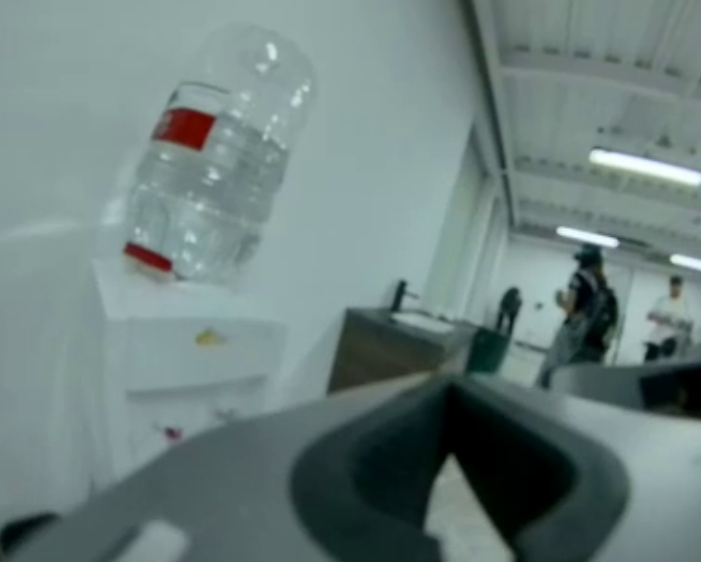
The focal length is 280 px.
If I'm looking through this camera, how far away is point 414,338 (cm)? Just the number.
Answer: 110.1
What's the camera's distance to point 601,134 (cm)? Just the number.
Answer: 177.4
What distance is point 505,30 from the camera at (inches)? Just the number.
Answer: 52.9
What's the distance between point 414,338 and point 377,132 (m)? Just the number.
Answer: 0.877
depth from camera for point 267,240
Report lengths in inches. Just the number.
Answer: 34.9
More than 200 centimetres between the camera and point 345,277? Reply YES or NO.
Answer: NO
